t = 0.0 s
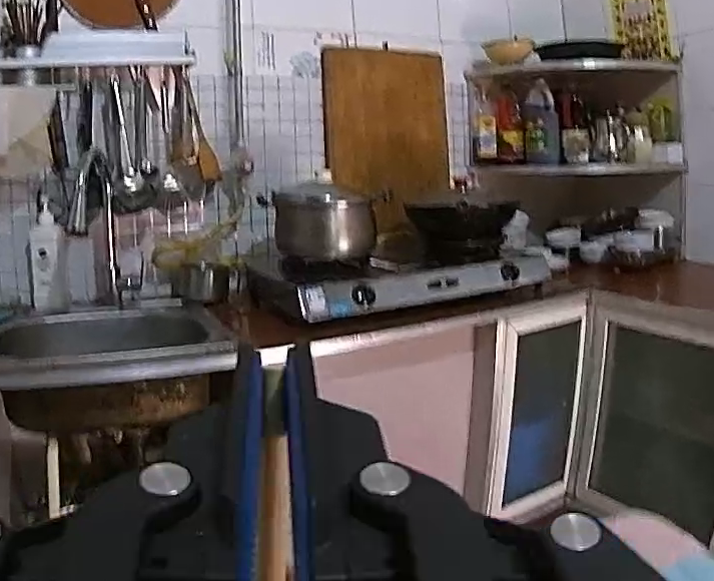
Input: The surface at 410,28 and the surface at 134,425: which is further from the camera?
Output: The surface at 410,28 is further.
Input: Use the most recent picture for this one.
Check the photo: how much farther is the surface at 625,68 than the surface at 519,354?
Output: Around 0.8 feet, I think.
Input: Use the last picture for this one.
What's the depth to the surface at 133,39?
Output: The surface at 133,39 sits about 4.6 feet away.
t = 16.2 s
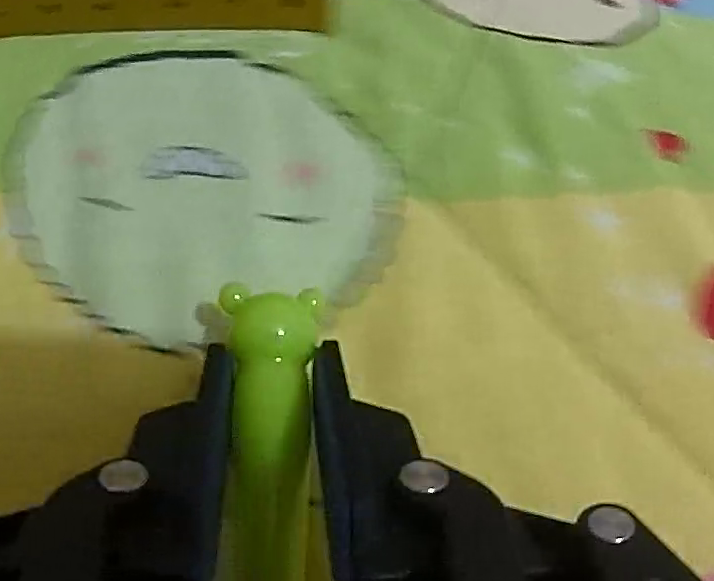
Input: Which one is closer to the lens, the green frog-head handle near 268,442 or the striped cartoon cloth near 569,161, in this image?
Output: Going with the green frog-head handle.
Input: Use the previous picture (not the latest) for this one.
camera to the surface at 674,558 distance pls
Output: Maybe 1.4 feet.
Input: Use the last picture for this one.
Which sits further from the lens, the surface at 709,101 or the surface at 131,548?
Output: I think the surface at 709,101.
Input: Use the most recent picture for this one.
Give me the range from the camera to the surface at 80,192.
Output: 0.5 feet from the camera.
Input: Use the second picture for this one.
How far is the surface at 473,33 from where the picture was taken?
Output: Maybe 0.7 feet.
